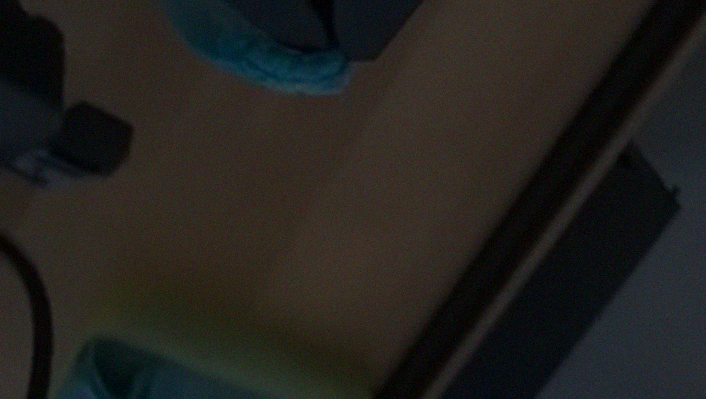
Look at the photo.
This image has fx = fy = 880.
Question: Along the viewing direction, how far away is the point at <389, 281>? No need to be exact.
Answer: 21 inches

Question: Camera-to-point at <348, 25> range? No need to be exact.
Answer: 4 inches

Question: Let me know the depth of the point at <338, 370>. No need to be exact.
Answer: 22 inches

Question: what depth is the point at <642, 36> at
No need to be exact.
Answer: 18 inches

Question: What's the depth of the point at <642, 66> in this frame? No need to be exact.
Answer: 18 inches

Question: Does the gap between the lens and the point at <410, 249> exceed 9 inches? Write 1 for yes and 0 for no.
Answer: 1

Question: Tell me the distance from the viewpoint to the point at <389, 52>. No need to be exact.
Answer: 18 inches

